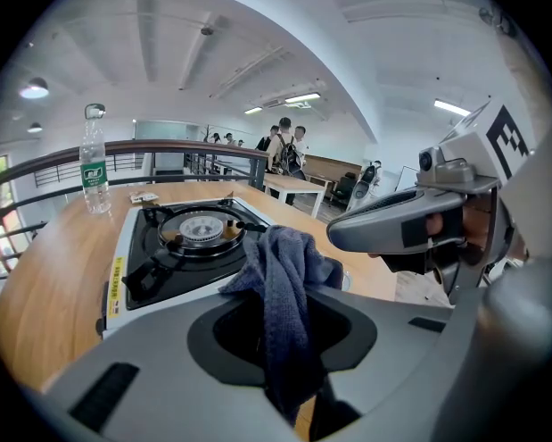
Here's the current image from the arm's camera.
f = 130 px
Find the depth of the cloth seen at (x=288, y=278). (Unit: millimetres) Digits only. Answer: 86
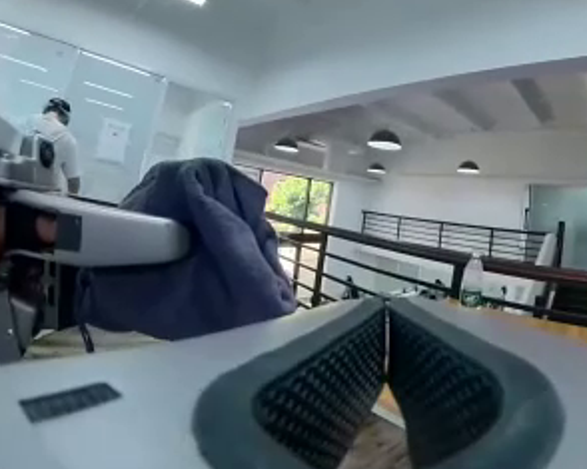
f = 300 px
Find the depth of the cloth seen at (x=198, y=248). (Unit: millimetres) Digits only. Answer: 207
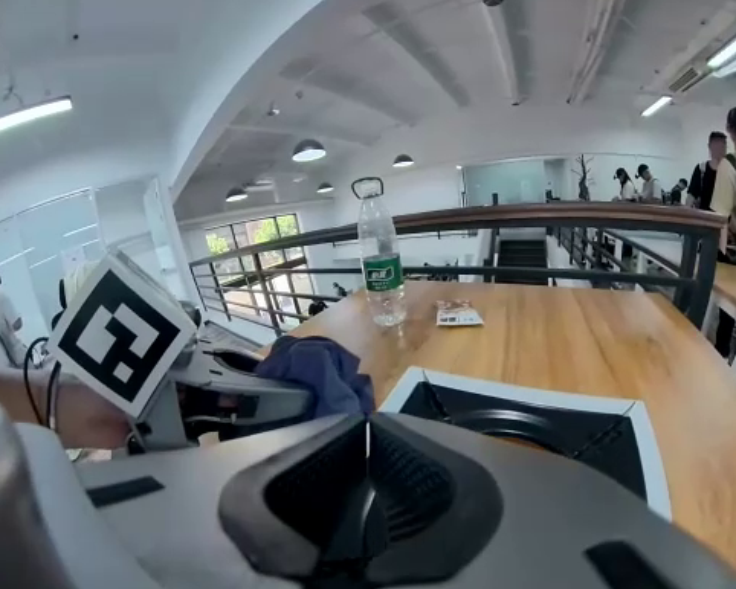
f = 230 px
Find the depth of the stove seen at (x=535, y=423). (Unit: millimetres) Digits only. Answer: 150
